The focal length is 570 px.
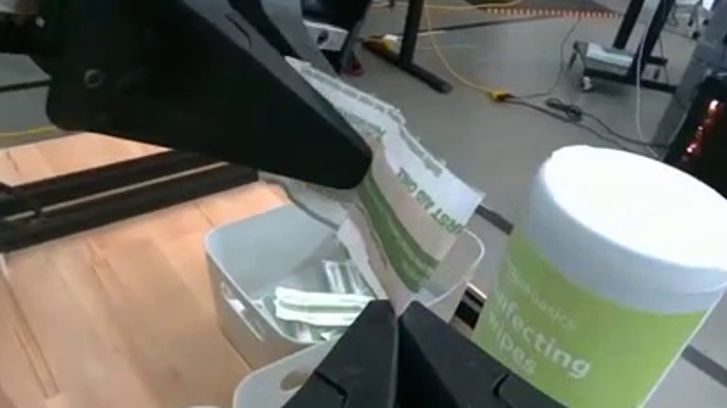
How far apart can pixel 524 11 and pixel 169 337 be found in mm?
4830

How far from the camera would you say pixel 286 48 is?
0.504 ft

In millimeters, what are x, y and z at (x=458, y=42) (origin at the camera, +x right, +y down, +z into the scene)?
(627, -1071, 3836)

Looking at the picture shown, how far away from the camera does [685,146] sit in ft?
8.64

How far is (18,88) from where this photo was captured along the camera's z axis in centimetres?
247.0

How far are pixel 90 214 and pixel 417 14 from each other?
294.7 centimetres

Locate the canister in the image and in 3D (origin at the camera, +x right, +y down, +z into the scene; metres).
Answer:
(617,295), at (0.117, 0.042, 0.264)

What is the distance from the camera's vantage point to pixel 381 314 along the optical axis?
0.320 feet

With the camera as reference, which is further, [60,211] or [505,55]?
[505,55]

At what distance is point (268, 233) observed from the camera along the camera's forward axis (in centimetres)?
47.2

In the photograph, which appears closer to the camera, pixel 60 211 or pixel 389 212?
pixel 389 212

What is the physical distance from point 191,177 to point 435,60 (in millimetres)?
3071

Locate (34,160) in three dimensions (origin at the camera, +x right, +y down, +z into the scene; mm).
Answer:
(-358, -47, 603)

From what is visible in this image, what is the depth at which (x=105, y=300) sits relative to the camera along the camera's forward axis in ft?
1.51

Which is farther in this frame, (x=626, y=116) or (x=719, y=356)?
(x=626, y=116)

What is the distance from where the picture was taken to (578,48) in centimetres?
355.1

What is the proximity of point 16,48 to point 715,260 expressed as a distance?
0.28m

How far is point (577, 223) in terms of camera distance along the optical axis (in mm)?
269
